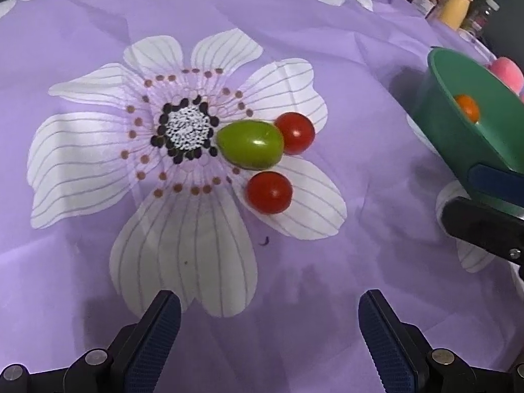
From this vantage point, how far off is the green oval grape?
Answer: 0.202 metres
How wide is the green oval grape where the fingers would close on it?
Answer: 0.044 metres
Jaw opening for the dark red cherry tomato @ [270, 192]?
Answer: 0.029 metres
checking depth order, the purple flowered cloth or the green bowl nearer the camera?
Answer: the purple flowered cloth
